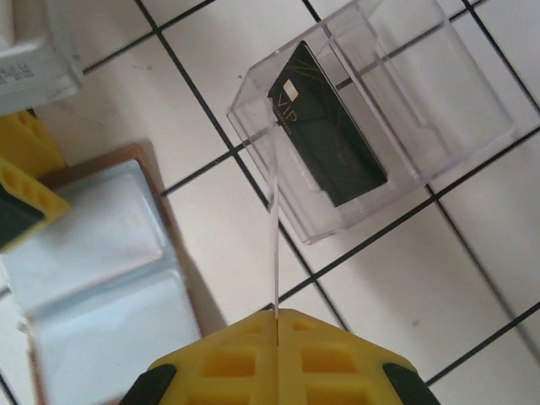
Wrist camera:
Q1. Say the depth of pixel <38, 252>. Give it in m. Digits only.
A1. 0.206

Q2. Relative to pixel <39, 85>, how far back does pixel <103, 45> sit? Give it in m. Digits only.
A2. 0.097

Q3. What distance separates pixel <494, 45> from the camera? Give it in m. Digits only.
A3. 0.238

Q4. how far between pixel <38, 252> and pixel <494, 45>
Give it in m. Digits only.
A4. 0.341

